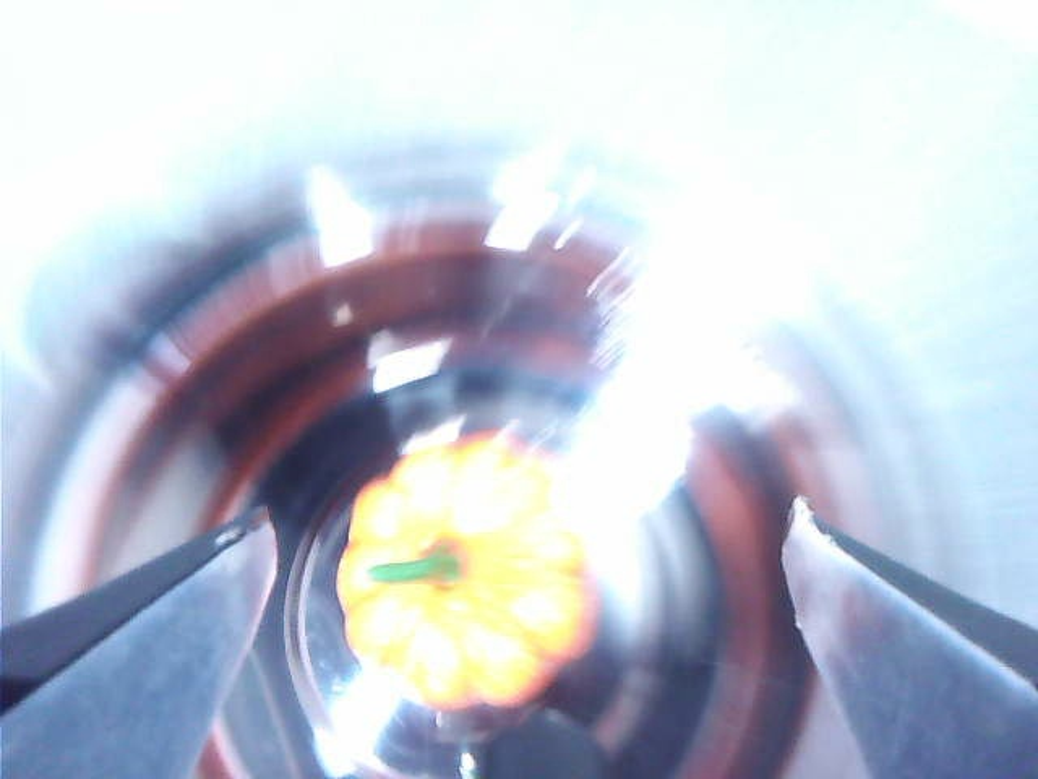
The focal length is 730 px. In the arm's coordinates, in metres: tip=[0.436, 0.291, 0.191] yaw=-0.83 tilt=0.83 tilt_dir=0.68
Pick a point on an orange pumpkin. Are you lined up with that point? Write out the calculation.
Orange pumpkin: pixel (461, 568)
Going straight down, the gripper lands at: (511, 602)
Offset right in the image ≈ -0.014 m
Offset up in the image ≈ 0.009 m
Image right, in the arm's axes = (cos(yaw), sin(yaw)) = (cos(-0.83), sin(-0.83)) = (0.675, -0.738)
Image up, in the arm's axes = (-sin(yaw), cos(yaw)) = (0.738, 0.675)
Move = offset right · image right + offset up · image up = -0.014 · (0.675, -0.738) + 0.009 · (0.738, 0.675) = (-0.003, 0.016) m
Goal = tip + move = (0.436, 0.291) + (-0.003, 0.016) = (0.433, 0.307) m
Distance to move = √((-0.003)² + 0.016²) = 0.016 m
Lined up (within 0.02 m)? 0.016 < 0.02, so yes
